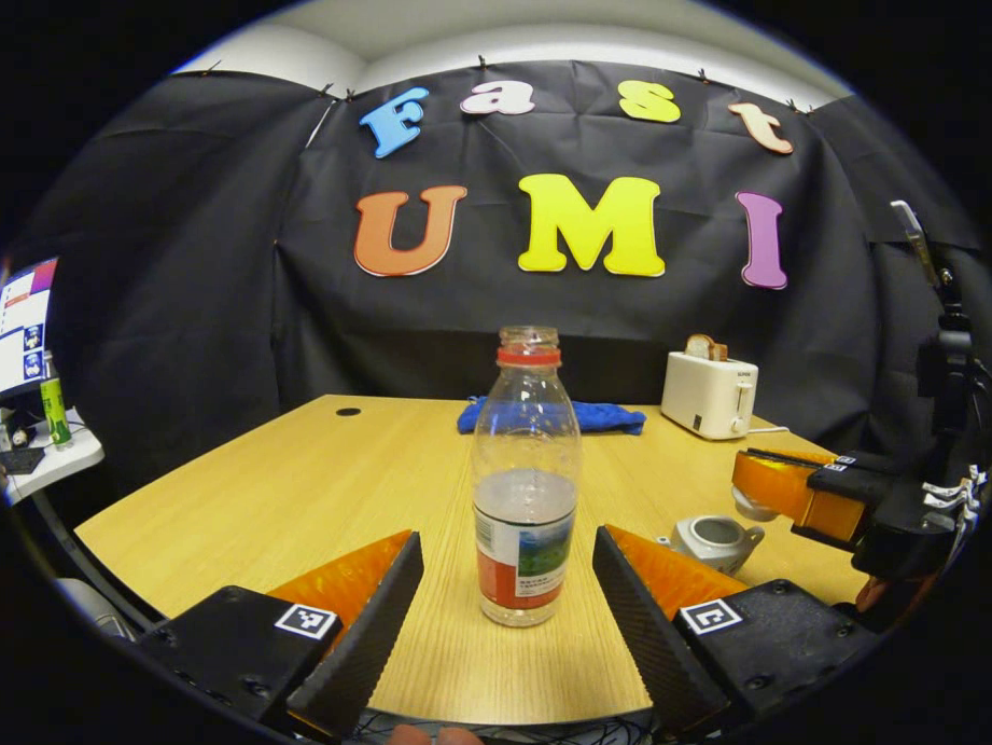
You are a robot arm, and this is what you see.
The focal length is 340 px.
How wide is the bottle from the gripper's point of view? Tell me briefly.
The breadth of the bottle is about 5.4 cm.
depth from camera for the bottle
Tell me briefly.
Measured from the camera, the bottle is 15.8 cm away.
Depth to the teapot, please. Tell me briefly.
The camera sees the teapot at a depth of 19.9 cm.
